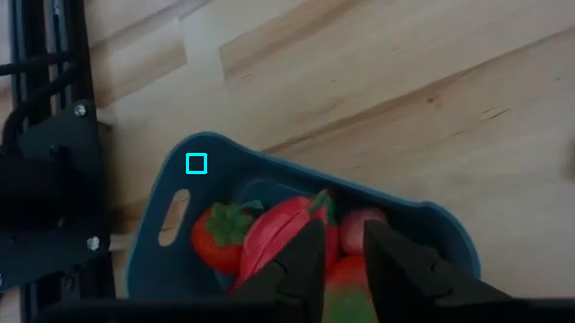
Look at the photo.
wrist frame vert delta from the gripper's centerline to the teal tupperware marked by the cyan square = Up 0.3 cm.
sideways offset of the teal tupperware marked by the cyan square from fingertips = Left 7.7 cm.
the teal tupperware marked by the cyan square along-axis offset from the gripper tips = 7.5 cm.
